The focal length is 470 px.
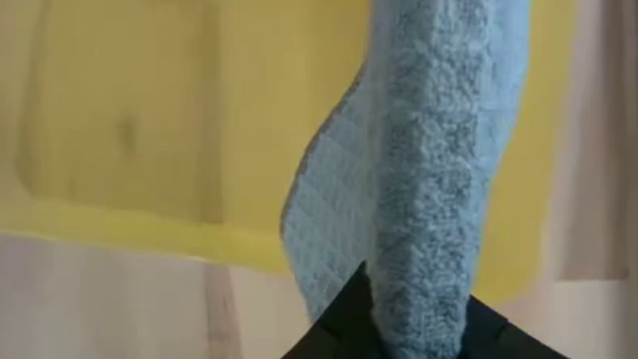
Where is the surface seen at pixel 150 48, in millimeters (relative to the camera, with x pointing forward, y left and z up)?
(254, 85, 66)

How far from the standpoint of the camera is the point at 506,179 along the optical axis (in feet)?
0.811

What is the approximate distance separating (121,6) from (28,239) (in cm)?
12.7

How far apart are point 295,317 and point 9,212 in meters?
0.153

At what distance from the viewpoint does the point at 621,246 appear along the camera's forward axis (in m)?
0.245

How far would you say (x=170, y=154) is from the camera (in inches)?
9.89

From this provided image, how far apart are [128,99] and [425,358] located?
0.226 metres

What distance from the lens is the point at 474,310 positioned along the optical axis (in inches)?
3.00

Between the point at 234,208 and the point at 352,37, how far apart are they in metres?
0.108

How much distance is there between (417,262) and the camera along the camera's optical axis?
6.8 centimetres

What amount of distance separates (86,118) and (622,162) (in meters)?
0.285

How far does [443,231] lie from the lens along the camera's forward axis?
67 millimetres

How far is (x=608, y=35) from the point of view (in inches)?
9.82

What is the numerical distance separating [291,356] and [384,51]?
0.045 meters

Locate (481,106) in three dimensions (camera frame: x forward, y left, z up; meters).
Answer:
(0.065, -0.023, 0.010)

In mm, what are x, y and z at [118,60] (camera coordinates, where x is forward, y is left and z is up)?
(254, 101, 60)

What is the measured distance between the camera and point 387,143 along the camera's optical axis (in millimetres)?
68

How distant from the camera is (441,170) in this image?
0.066 m
